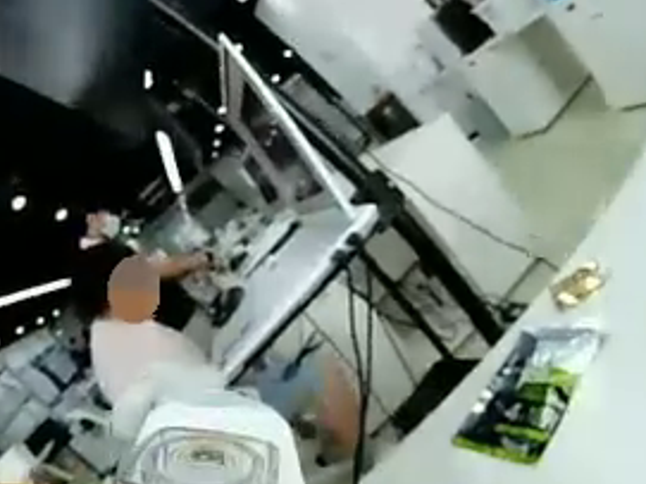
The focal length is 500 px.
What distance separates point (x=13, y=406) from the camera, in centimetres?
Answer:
Approximately 447.7 centimetres.
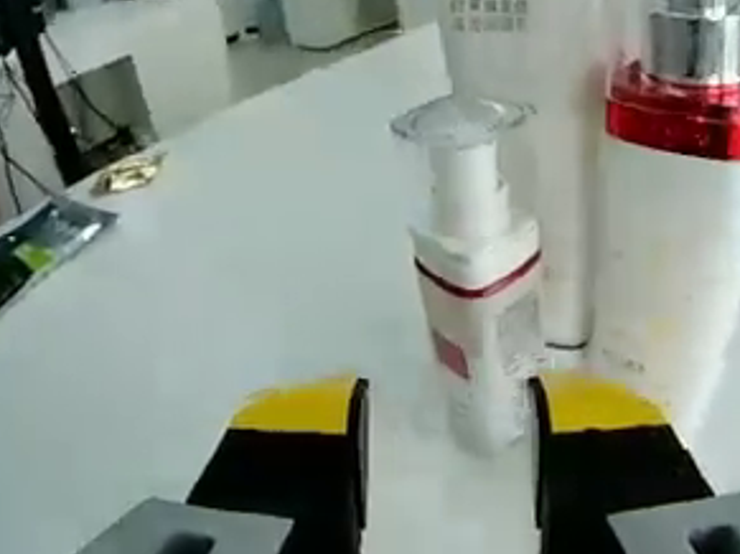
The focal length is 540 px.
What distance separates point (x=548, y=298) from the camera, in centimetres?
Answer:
Approximately 15.5 centimetres.
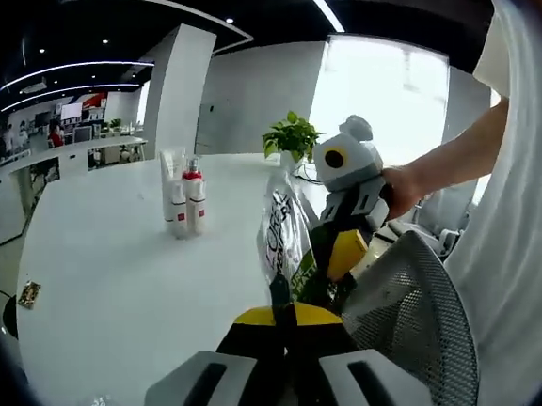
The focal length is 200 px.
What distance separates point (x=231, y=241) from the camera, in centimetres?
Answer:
Approximately 41.4 centimetres.
